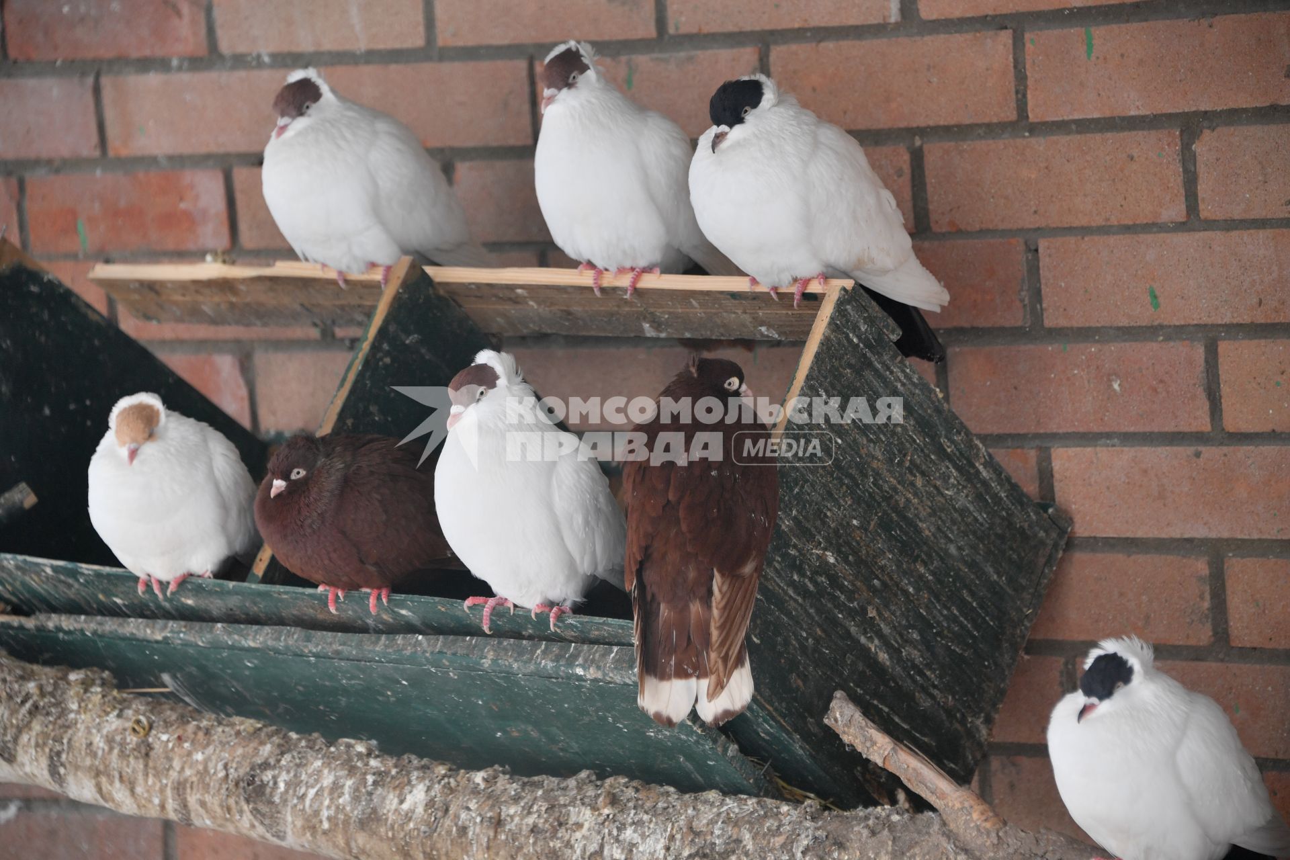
How about the green painted wooden board at <895, 565>, does it exceed 0.6m across? Answer: no
How about the wooden plank perch at <472, 294>, does it exceed 0.03m across? Answer: yes
How about the white pigeon at <523, 496>, does it exceed 0.2m across? Answer: no
How about the brown pigeon at <698, 545>, does it exceed 0.2m across? Answer: no
Identify the one closer to the camera: the brown pigeon at <698, 545> or the wooden plank perch at <472, 294>. Answer: the brown pigeon
